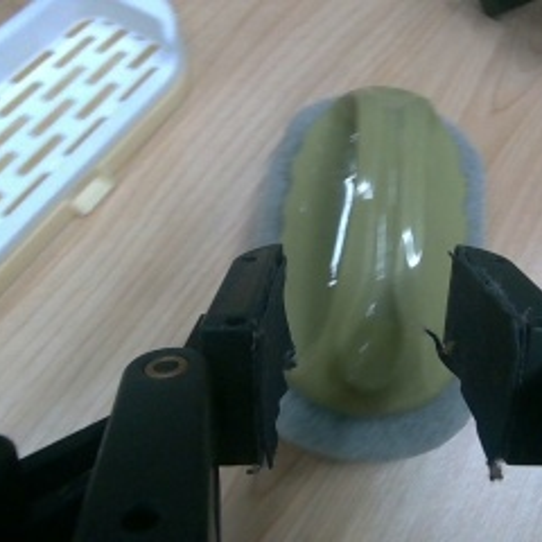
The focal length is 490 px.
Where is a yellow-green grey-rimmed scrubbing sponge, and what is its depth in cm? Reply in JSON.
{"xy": [373, 179], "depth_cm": 14.4}
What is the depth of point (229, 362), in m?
0.076
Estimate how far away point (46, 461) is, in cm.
6.3
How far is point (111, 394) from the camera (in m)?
0.167
